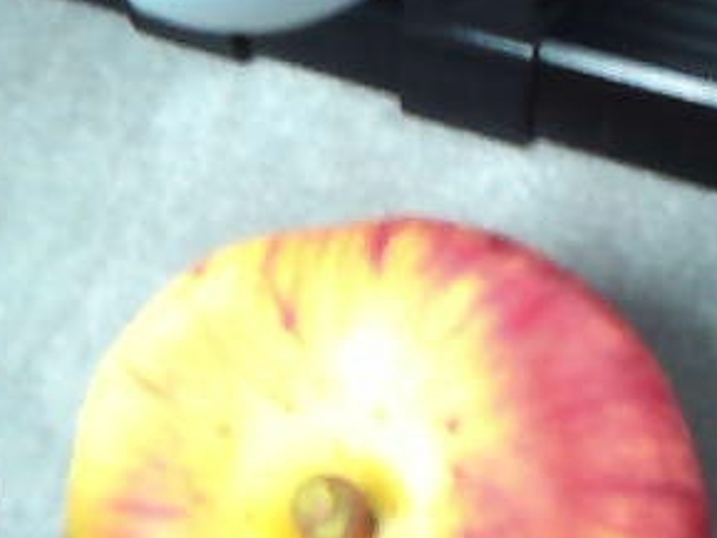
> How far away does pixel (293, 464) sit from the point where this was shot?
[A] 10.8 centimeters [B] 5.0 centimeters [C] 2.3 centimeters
[A] 10.8 centimeters
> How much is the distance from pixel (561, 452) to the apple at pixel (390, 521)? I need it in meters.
0.017 meters.
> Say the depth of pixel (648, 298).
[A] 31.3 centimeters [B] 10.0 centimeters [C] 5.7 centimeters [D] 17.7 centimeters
[D] 17.7 centimeters
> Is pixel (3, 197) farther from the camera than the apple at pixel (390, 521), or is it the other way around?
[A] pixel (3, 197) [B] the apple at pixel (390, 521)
[A] pixel (3, 197)
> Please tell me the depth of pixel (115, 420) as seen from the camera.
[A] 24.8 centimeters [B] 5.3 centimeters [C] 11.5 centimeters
[C] 11.5 centimeters
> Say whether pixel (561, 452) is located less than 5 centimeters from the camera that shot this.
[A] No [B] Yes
[A] No
